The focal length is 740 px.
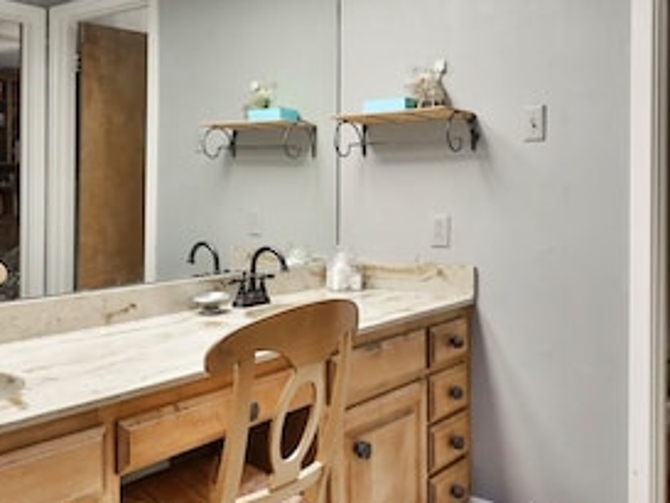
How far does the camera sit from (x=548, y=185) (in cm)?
248

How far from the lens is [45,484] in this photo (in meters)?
1.26

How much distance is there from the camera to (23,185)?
1.92 meters

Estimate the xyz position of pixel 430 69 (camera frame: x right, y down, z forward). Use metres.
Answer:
(0.33, -0.66, 2.65)

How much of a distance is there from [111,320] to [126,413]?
707 mm

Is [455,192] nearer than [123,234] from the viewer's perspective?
No

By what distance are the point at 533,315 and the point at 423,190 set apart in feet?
1.89

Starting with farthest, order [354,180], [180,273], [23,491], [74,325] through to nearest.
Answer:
[354,180] > [180,273] > [74,325] > [23,491]

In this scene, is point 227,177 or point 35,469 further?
point 227,177

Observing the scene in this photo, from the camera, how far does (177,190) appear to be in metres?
2.41

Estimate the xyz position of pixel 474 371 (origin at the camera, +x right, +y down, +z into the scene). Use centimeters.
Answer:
(48, 41, 269)

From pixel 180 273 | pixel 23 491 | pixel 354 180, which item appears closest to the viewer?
pixel 23 491

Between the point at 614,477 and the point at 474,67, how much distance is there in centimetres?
140

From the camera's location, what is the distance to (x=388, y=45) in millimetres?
2736

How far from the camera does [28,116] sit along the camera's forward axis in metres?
1.92

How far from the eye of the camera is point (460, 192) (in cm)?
265

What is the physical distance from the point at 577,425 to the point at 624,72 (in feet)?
3.70

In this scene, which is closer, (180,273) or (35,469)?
(35,469)

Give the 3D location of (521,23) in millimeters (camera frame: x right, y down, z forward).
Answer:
(612, -766, 2480)

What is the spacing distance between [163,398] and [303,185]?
145cm

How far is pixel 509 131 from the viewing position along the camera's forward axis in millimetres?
2536

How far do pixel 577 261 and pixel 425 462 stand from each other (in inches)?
31.5

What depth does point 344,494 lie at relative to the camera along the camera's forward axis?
6.74 feet
